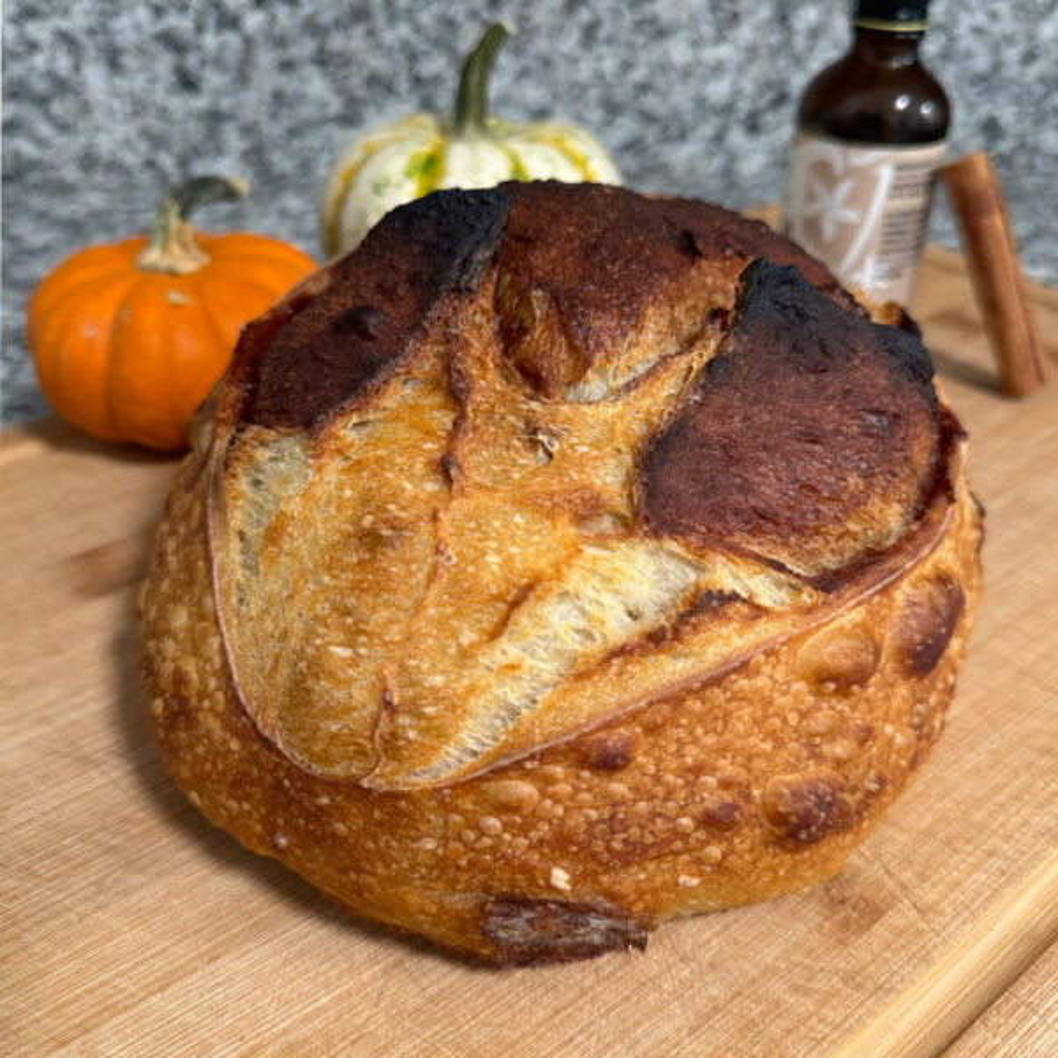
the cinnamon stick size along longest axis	7 cm
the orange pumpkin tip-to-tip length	7 cm
